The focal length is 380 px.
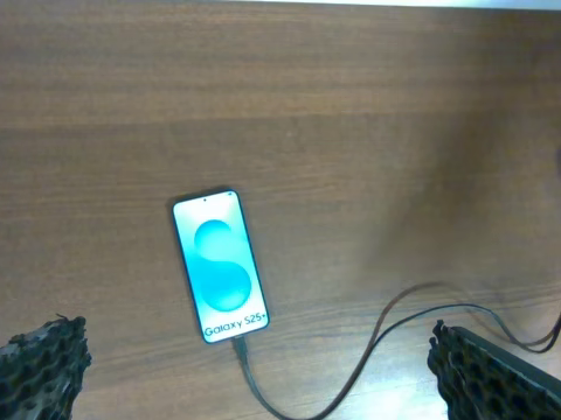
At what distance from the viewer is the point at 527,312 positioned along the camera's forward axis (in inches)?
20.19

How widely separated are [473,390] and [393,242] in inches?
15.89

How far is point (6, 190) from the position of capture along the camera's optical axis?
14.95 inches

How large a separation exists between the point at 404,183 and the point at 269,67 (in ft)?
0.73

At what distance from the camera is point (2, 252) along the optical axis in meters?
0.37

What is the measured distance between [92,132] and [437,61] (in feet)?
1.47

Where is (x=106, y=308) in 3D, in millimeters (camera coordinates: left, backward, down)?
(183, -391, 104)

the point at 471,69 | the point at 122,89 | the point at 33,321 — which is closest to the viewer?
the point at 33,321

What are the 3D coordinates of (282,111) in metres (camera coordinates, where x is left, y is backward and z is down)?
(-0.002, -0.460, -0.119)

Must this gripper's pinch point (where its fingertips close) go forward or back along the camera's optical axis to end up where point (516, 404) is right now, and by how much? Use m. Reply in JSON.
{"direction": "back", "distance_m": 0.024}

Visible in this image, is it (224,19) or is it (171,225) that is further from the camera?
(224,19)

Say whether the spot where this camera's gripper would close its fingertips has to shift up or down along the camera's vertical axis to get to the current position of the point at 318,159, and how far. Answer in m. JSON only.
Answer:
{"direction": "up", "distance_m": 0.096}

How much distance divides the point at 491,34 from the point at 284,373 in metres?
0.54

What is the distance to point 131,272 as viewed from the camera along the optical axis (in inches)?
15.78

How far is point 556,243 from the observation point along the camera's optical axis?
535 mm

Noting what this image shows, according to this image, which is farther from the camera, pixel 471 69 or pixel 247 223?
pixel 471 69

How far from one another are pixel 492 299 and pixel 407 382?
0.522 feet

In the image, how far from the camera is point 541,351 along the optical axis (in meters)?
0.51

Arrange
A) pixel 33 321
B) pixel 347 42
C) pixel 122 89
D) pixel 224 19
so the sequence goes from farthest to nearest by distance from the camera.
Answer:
pixel 347 42, pixel 224 19, pixel 122 89, pixel 33 321

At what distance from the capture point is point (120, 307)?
395 mm

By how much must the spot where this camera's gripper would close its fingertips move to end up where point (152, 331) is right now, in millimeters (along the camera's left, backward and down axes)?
(133, -305, 97)

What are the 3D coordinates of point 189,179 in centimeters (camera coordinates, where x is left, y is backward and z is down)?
(10.2, -42.6, -3.5)

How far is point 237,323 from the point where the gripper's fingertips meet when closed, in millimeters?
334

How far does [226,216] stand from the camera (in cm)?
42.2

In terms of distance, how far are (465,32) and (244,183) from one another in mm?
385

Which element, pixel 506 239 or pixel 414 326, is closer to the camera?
pixel 414 326

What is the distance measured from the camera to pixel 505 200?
0.52 metres
